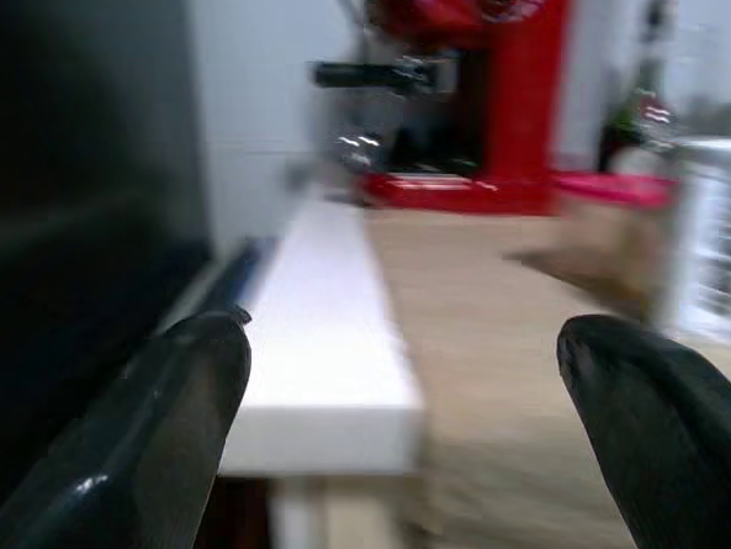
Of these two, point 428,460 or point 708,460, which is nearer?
point 708,460

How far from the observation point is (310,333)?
258 mm

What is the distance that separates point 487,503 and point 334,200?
16.44 inches

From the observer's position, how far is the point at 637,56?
631 mm

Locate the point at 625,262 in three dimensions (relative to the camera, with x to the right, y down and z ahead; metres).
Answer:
(0.164, -0.008, 0.314)

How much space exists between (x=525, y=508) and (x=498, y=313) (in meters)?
0.101

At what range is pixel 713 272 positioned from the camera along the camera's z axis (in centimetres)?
25.4

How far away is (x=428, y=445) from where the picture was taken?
0.217m

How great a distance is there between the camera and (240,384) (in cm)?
10.0

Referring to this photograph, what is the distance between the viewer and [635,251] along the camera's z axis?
300 millimetres

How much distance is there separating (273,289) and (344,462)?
0.127 metres

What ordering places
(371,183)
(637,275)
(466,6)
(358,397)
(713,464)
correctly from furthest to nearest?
(371,183), (466,6), (637,275), (358,397), (713,464)

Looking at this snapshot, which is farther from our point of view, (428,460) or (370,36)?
(370,36)

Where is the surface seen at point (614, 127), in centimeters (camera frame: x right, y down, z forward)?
(31.4, -18.5, 63.2)

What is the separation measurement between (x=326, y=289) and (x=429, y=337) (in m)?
0.088

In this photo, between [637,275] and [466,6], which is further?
[466,6]

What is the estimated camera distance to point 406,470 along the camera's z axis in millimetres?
225

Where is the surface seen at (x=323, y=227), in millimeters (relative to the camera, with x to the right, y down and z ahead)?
(-39, -43, 470)

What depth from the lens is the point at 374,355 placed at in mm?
236

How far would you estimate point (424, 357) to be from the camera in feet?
0.773

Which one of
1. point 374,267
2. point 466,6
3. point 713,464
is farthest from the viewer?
point 466,6

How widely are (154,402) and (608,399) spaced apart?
7.0 cm

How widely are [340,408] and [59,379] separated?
205 millimetres
